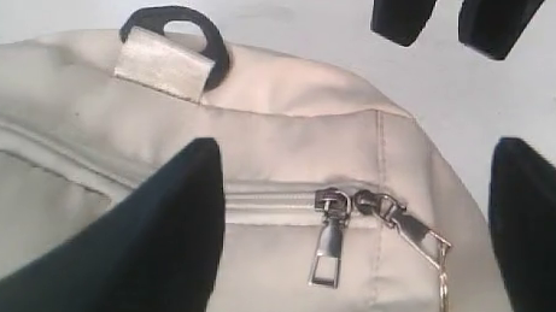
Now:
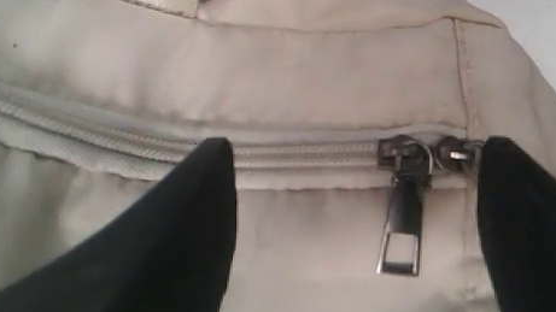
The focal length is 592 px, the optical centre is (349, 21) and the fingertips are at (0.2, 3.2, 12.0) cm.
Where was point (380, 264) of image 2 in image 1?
[311, 278]
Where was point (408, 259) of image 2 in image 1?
[330, 275]
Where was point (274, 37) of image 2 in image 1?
[252, 119]
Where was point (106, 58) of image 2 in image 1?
[136, 127]
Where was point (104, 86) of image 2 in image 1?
[133, 146]
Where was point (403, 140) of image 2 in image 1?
[332, 190]
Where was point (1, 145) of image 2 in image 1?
[65, 179]
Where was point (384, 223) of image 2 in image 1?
[315, 249]
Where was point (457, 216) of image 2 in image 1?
[368, 247]
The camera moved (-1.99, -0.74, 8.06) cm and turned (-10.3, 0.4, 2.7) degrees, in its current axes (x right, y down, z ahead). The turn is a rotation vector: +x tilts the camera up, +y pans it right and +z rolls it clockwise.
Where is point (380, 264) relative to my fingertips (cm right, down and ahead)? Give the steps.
Match in image 1: (311, 278)
Lens distortion: small
Without the rotation = (311, 278) rotated by (10.3, -0.4, -2.7) degrees = (318, 161)
Parallax in y = 161 - 264 = -103 px
Pixels from centre = 161 - 21 = 140 px
Depth = (focal length · move down - pixels from centre · move ahead) / parallax = (592 · (-0.74) - 140 · 8.06) / (-103) = (-438.08 - 1128.4) / (-103) = -1566.48 / (-103) = 15.2 cm
Right of the camera = (x - centre x) · depth / focal length = (380 - 349) · 15.2 / 592 = 0.8 cm
Down from the camera = (y - centre y) · depth / focal length = (264 - 21) · 15.2 / 592 = 6.2 cm
Offset = (right, down, depth) - fingertips = (0.8, 6.2, 15.2) - (0.2, 3.2, 12.0) = (0.6, 3.0, 3.2) cm
Between the fingers? no
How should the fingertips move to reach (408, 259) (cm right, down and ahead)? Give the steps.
Match in image 1: (330, 275)
Lens distortion: small
Without the rotation = (330, 275) rotated by (10.3, -0.4, -2.7) degrees = (336, 158)
Parallax in y = 158 - 259 = -101 px
Pixels from centre = 158 - 21 = 137 px
Depth = (focal length · move down - pixels from centre · move ahead) / parallax = (592 · (-0.74) - 137 · 8.06) / (-101) = (-438.08 - 1104.22) / (-101) = -1542.3 / (-101) = 15.3 cm
Right of the camera = (x - centre x) · depth / focal length = (408 - 349) · 15.3 / 592 = 1.5 cm
Down from the camera = (y - centre y) · depth / focal length = (259 - 21) · 15.3 / 592 = 6.2 cm
Offset = (right, down, depth) - fingertips = (1.5, 6.2, 15.3) - (0.2, 3.2, 12.0) = (1.3, 3.0, 3.3) cm
Between the fingers? no
